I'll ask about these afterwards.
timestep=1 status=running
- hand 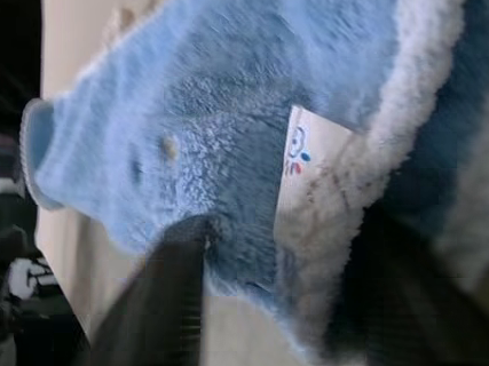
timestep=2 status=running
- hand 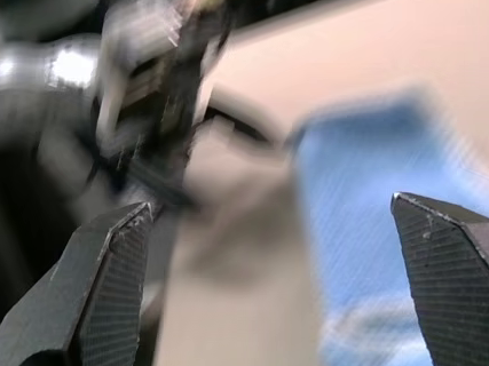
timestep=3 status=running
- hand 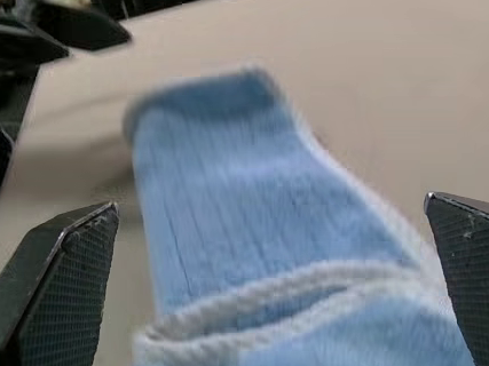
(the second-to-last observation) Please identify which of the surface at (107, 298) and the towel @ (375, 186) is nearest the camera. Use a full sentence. Between the surface at (107, 298) and the towel @ (375, 186), the one that comes first in depth is the surface at (107, 298).
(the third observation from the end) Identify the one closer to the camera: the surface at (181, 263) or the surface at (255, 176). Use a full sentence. In the depth comparison of the surface at (181, 263) and the surface at (255, 176), the closer one is the surface at (181, 263).
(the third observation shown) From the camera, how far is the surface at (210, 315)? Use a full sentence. The distance from the camera to the surface at (210, 315) is 0.143 meters.
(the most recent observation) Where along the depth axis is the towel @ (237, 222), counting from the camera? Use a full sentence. The distance between the lens and the towel @ (237, 222) is 0.206 meters.
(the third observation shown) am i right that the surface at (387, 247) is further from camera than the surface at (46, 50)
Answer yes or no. No.
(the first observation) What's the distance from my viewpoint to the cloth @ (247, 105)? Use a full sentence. Looking through the camera, the cloth @ (247, 105) is about 0.109 meters away.
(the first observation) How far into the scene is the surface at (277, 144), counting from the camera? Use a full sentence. Along the camera's viewing axis, the surface at (277, 144) is 0.098 meters out.
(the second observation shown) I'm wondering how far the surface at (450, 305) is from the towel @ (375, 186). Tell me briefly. Straight-line distance, the towel @ (375, 186) to the surface at (450, 305): 0.204 meters.
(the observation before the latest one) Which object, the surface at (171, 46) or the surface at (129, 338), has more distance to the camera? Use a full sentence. Comparing the surface at (129, 338) and the surface at (171, 46), the more distant object is the surface at (171, 46).
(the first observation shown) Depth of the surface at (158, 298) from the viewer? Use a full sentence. The surface at (158, 298) lies at roughly 0.068 meters from the camera.
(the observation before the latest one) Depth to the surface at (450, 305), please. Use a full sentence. The distance between the lens and the surface at (450, 305) is 0.079 meters.
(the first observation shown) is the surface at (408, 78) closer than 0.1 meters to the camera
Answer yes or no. Yes.
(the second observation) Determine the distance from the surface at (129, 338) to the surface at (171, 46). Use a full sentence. From the surface at (129, 338) to the surface at (171, 46) it is 0.228 meters.
